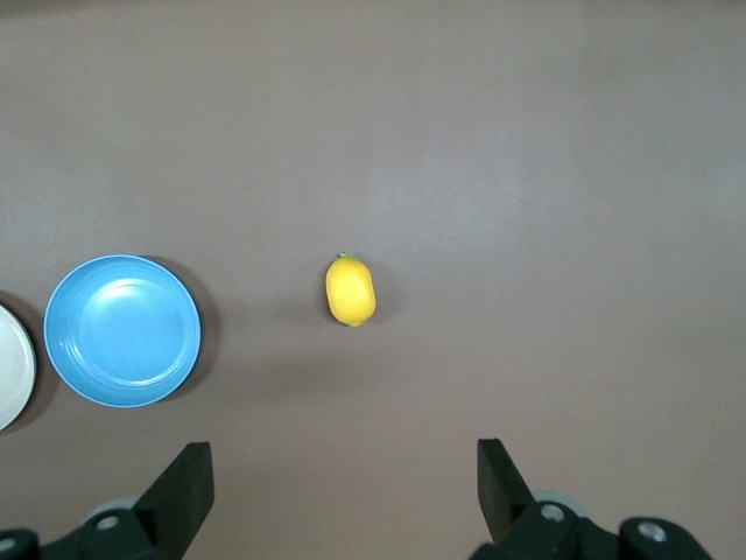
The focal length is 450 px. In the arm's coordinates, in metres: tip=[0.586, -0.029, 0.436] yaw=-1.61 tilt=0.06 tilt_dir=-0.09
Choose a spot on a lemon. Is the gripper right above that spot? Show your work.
Lemon: pixel (351, 294)
Where the gripper would land: (362, 313)
Gap right in the image ≈ -0.013 m
Gap up in the image ≈ 0.023 m
Image right, in the arm's axes = (cos(yaw), sin(yaw)) = (cos(-1.61), sin(-1.61)) = (-0.039, -0.999)
Image up, in the arm's axes = (-sin(yaw), cos(yaw)) = (0.999, -0.039)
Move = gap right × image right + gap up × image up = -0.013 × (-0.039, -0.999) + 0.023 × (0.999, -0.039) = (0.023, 0.012) m
Target = tip + move = (0.586, -0.029) + (0.023, 0.012) = (0.609, -0.017) m
Distance to move = √(0.023² + 0.012²) = 0.026 m
Lined up (within 0.02 m)? 0.026 ≥ 0.02, so no
